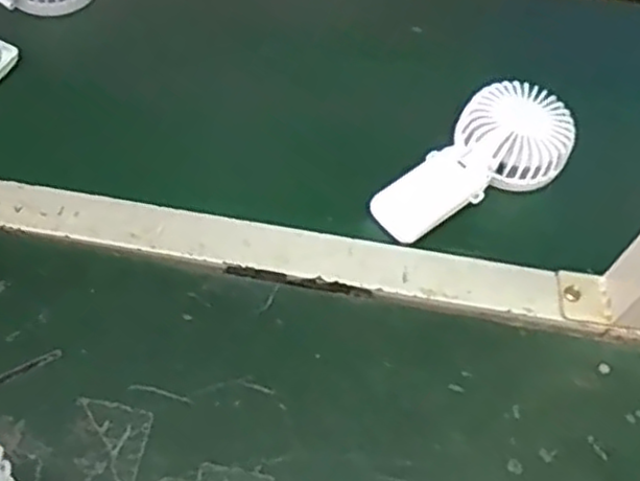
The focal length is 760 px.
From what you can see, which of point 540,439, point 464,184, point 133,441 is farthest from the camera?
point 464,184

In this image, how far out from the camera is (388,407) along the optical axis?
514 mm

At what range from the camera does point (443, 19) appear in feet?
2.535

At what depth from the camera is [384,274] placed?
559 mm

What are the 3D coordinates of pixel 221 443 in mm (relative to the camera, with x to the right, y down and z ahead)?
(-62, 127, 478)

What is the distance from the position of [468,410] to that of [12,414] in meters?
0.295

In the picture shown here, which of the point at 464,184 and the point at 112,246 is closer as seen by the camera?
the point at 112,246

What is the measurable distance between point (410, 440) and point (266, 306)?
0.423 feet

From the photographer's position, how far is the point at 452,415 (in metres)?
0.520

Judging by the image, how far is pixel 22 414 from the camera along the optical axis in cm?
46.8

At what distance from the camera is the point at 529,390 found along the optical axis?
1.758 feet

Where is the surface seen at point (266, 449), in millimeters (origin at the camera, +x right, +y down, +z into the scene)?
(-34, 130, 481)

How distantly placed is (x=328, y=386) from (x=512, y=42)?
1.509ft

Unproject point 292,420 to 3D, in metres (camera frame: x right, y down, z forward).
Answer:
(-0.018, 0.115, 0.496)

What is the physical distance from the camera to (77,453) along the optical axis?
45.8cm

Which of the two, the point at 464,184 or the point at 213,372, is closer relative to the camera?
the point at 213,372

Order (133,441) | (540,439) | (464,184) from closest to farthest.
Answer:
(133,441), (540,439), (464,184)

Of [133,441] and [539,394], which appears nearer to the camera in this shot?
[133,441]

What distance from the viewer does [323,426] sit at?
496 mm

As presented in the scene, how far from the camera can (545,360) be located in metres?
0.552

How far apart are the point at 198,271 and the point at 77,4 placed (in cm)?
30.5

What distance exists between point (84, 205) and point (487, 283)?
0.299m

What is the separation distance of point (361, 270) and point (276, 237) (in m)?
0.066
